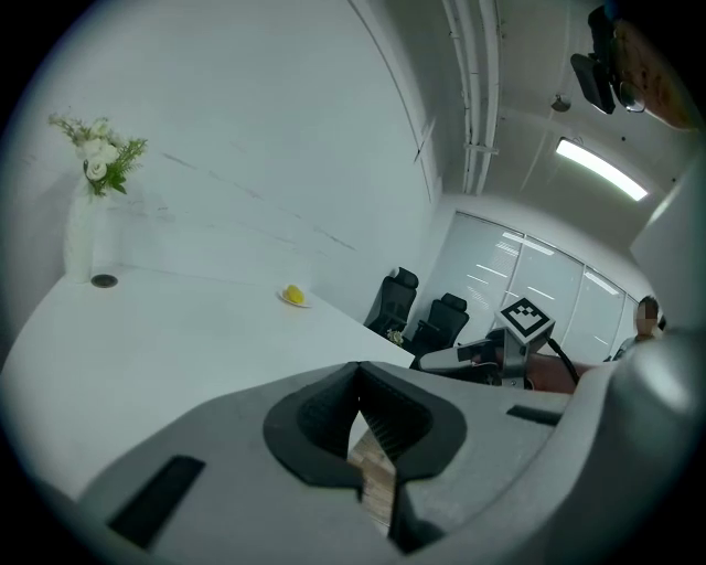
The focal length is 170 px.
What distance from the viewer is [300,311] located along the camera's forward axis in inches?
23.74

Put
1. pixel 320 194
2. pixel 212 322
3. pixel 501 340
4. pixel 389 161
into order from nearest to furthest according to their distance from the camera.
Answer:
pixel 501 340
pixel 212 322
pixel 320 194
pixel 389 161

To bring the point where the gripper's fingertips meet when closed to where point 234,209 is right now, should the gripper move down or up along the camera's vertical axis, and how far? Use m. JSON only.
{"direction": "up", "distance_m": 0.294}

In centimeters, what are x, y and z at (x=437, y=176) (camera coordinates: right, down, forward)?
(113.7, -146.5, 193.2)

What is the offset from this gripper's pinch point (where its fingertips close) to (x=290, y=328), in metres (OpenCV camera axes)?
(-0.196, 0.082, 0.351)

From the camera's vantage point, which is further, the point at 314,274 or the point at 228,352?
the point at 314,274

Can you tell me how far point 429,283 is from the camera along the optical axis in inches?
97.57

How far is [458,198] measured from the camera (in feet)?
7.592

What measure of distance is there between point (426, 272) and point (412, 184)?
1.448 meters

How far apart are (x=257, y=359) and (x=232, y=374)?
2.64 inches

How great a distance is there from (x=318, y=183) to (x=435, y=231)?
2.342 m

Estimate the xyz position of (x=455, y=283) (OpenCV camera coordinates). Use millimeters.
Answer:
(1514, 14, 2299)

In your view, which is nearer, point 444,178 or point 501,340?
point 501,340

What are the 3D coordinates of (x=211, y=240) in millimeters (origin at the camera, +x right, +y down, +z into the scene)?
(-462, -136, 431)

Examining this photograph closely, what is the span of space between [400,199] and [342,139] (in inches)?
32.77

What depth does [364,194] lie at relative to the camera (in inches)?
37.15

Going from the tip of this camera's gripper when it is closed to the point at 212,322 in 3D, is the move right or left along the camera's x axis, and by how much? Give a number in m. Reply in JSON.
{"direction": "left", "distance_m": 0.336}

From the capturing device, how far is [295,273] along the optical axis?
0.777 m

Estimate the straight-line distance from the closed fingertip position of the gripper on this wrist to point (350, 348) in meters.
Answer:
0.420

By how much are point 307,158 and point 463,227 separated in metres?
2.583

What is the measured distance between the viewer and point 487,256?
209.0 centimetres

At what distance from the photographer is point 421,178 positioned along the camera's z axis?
1536mm

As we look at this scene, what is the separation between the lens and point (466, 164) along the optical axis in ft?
5.597

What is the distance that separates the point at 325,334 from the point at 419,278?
2305 millimetres

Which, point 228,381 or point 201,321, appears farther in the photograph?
point 201,321

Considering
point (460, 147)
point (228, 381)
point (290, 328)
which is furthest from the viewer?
point (460, 147)

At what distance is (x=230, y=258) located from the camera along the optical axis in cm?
50.8
